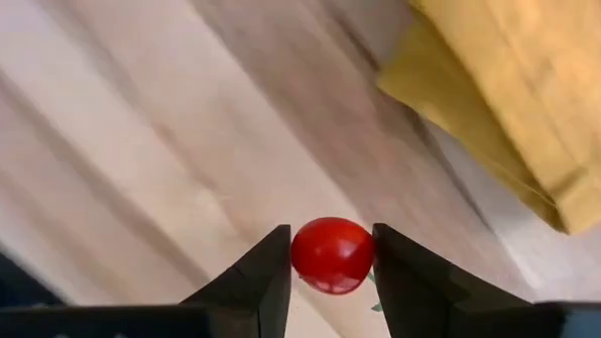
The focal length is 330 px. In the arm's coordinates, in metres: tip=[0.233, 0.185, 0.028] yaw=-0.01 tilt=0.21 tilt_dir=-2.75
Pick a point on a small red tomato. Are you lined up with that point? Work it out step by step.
Small red tomato: pixel (331, 255)
Spot straight below the gripper: (336, 237)
Offset right in the picture ~ 0.000 m
Offset up in the picture ~ 0.003 m
Picture right, in the arm's axes = (cos(yaw), sin(yaw)) = (cos(-0.01), sin(-0.01)) = (1.000, -0.010)
Picture up, in the arm's axes = (-sin(yaw), cos(yaw)) = (0.010, 1.000)
Move = offset right * picture right + offset up * picture up = 0.000 * (1.000, -0.010) + 0.003 * (0.010, 1.000) = (0.000, 0.003) m
Goal = tip + move = (0.233, 0.185) + (0.000, 0.003) = (0.233, 0.188) m
Distance to move = sqrt(0.000**2 + 0.003**2) = 0.003 m
Lined up (within 0.02 m)? 0.003 < 0.02, so yes
